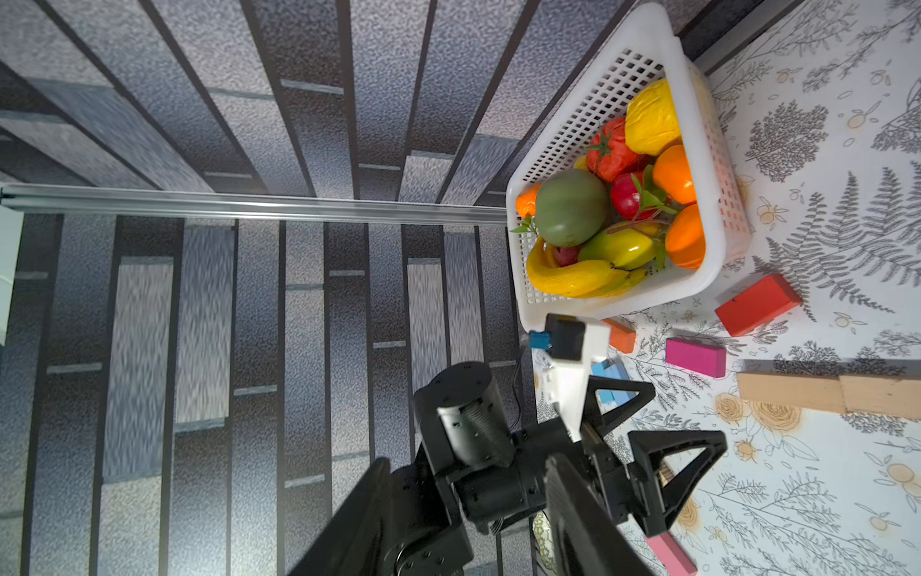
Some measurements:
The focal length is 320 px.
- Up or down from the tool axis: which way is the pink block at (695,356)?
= down
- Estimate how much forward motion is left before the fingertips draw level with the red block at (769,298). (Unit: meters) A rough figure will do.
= 0.20
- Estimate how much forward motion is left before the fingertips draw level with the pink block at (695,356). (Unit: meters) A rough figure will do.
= 0.23
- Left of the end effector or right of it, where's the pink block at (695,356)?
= right
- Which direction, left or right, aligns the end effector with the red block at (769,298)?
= right
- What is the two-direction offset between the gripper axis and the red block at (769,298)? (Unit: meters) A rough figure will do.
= 0.27 right, 0.05 down
